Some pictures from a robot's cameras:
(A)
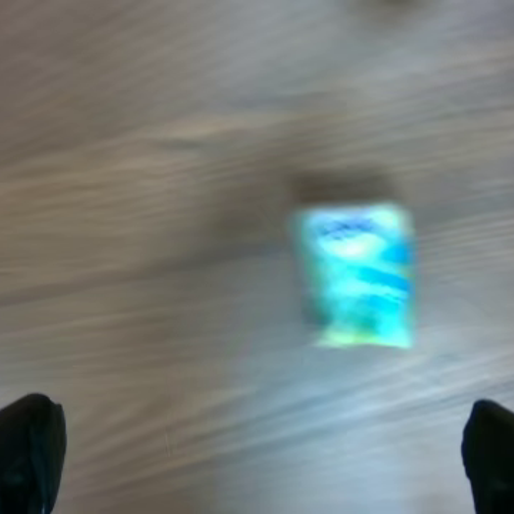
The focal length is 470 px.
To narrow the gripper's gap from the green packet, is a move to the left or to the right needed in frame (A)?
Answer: Right.
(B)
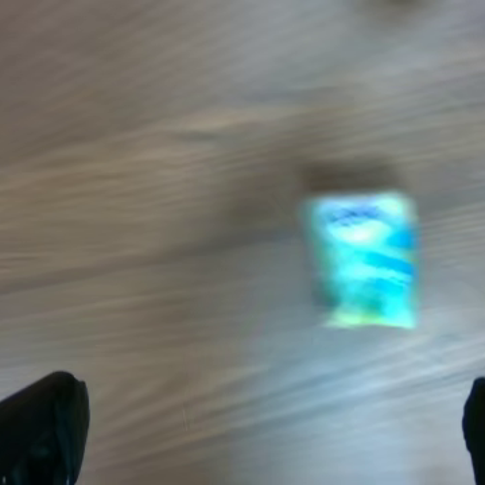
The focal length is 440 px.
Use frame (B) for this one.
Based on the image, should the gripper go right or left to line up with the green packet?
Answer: Right.
